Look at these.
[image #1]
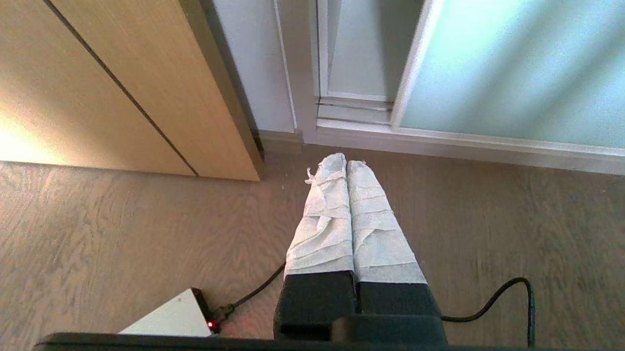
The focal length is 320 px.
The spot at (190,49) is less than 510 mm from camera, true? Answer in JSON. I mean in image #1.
{"result": true}
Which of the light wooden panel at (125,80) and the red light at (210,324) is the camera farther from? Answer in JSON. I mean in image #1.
{"result": "red light"}
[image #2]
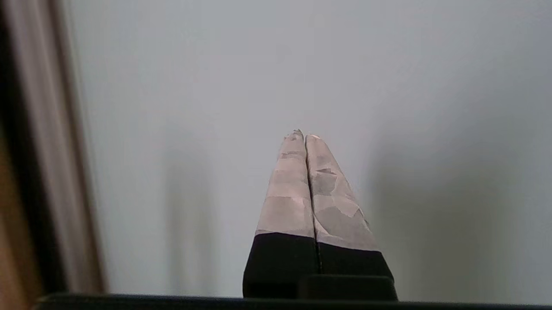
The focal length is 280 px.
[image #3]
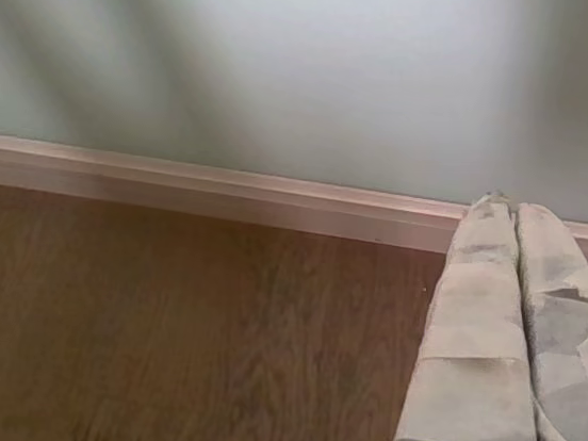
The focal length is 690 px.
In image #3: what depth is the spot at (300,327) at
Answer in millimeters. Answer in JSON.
{"result_mm": 718}
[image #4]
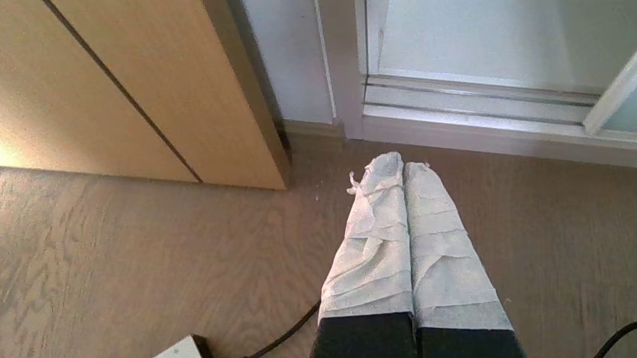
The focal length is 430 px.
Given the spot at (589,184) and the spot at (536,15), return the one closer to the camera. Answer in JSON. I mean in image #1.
{"result": "spot at (536,15)"}
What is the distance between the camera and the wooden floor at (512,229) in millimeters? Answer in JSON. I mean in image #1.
{"result_mm": 690}
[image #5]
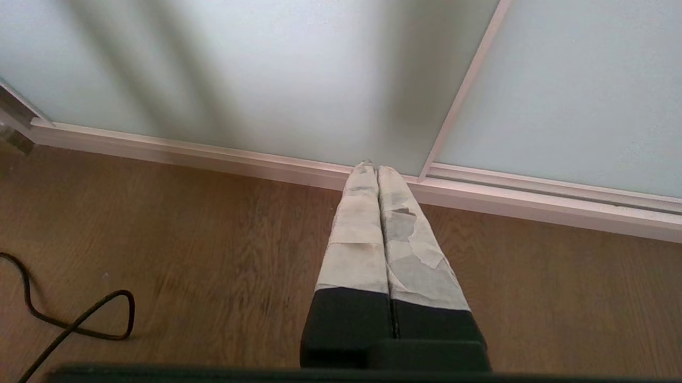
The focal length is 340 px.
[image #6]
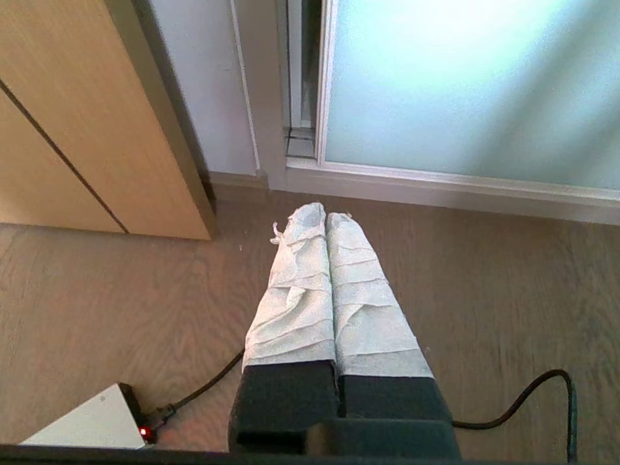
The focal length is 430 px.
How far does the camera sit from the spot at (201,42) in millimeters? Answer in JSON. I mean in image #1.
{"result_mm": 403}
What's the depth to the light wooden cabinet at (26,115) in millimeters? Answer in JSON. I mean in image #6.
{"result_mm": 467}
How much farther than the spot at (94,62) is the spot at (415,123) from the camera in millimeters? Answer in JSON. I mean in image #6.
{"result_mm": 248}
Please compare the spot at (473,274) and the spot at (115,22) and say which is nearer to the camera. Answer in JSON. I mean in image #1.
{"result": "spot at (115,22)"}
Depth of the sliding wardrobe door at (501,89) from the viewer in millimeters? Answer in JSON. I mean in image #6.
{"result_mm": 574}
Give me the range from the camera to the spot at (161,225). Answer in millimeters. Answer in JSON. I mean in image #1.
{"result_mm": 723}
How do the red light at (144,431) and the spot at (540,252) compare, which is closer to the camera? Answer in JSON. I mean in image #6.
{"result": "red light at (144,431)"}
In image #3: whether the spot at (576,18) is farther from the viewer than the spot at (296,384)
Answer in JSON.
{"result": false}
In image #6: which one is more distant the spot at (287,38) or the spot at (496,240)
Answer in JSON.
{"result": "spot at (496,240)"}
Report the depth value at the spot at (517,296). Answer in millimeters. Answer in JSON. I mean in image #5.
{"result_mm": 664}
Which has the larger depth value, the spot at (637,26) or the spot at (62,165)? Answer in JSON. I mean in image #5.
{"result": "spot at (62,165)"}
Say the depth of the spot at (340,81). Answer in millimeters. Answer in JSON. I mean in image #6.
{"result_mm": 588}
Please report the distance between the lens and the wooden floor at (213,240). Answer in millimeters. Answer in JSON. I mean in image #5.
{"result_mm": 695}
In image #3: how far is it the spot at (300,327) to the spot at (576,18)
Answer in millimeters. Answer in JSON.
{"result_mm": 410}
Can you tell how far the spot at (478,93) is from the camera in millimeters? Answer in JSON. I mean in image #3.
{"result_mm": 551}
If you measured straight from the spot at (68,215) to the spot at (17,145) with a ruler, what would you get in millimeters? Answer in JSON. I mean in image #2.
{"result_mm": 190}
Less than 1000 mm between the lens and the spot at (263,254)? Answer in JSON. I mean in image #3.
{"result": true}
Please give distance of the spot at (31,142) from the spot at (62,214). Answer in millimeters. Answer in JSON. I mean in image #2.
{"result_mm": 179}
